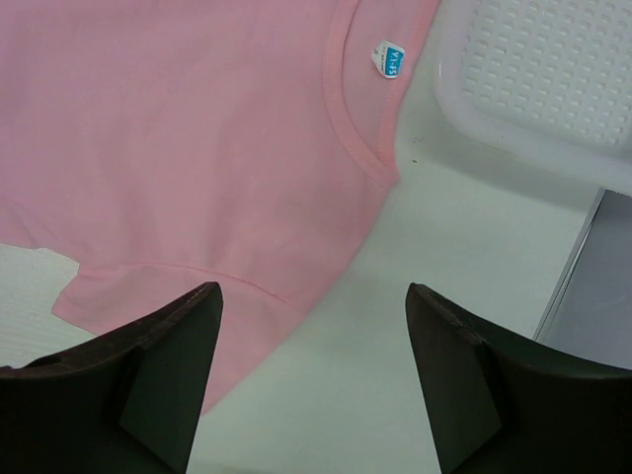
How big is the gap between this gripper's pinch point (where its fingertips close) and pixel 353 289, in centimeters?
18.6

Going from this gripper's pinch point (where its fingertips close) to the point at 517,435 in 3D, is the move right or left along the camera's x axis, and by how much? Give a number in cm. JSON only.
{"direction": "right", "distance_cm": 3.5}

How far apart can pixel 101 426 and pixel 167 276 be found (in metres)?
0.253

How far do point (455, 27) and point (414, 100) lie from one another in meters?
0.076

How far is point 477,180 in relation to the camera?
1.067 ft

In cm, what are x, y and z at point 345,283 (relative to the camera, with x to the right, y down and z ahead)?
(2.7, 4.1, 32.8)

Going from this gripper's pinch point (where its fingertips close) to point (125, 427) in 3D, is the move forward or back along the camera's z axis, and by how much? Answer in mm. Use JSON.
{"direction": "back", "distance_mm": 74}

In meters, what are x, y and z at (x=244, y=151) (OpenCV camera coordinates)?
(-0.052, -0.063, 0.295)

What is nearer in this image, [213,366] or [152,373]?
[152,373]

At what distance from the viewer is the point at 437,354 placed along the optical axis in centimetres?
10.9

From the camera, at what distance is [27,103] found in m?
0.270

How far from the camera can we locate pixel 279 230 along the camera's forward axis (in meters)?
0.309

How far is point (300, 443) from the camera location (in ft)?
1.164

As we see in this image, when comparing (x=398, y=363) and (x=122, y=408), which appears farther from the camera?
(x=398, y=363)

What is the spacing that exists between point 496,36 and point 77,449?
0.357m

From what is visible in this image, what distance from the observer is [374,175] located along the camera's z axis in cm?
31.3

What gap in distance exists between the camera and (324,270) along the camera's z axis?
0.322m

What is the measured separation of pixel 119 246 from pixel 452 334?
10.71 inches

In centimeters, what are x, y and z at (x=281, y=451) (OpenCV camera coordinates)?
(-2.8, 19.9, 35.4)

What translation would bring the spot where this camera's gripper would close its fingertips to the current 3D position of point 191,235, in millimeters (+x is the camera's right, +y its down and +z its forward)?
(-94, -21, 153)

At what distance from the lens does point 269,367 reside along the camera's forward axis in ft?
1.101

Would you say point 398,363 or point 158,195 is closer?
point 158,195

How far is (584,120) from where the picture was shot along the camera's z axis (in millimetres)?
324

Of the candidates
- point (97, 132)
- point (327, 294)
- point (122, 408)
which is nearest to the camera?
point (122, 408)

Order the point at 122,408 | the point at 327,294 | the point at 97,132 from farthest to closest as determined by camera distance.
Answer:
the point at 327,294, the point at 97,132, the point at 122,408

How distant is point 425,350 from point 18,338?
327 mm

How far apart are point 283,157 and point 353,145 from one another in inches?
2.17
